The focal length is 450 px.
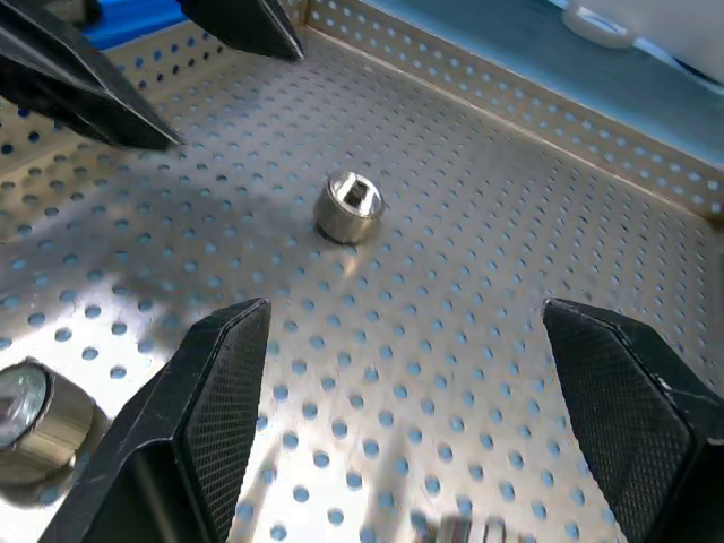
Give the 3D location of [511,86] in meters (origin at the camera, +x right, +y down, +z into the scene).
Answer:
(0.131, -0.154, 0.362)

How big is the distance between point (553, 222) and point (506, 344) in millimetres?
121

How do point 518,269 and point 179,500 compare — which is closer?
point 179,500

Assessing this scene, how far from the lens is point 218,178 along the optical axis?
0.263m

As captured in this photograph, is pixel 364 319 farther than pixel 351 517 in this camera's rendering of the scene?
Yes

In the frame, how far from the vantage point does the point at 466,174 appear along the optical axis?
322 millimetres

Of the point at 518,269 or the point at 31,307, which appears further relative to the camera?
the point at 518,269

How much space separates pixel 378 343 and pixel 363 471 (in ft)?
0.198

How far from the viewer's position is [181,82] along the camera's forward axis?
301 mm

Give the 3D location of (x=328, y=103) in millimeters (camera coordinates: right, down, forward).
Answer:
(-19, -129, 336)

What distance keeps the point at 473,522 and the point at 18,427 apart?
167mm

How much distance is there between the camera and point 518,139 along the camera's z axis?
36.8cm

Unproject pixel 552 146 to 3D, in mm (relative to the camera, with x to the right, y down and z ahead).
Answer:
(169, -108, 373)

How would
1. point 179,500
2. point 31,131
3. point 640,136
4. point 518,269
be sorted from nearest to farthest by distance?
point 179,500
point 31,131
point 518,269
point 640,136

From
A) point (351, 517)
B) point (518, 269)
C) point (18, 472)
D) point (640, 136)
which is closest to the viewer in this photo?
point (18, 472)

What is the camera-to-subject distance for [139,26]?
0.254 m

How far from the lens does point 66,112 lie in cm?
12.1

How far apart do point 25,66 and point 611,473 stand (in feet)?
0.506

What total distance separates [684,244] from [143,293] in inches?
14.62

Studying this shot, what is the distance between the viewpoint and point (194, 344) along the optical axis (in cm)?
7.6

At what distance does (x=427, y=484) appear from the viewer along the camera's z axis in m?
0.181

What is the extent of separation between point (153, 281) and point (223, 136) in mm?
119

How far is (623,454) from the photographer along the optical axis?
0.071 meters
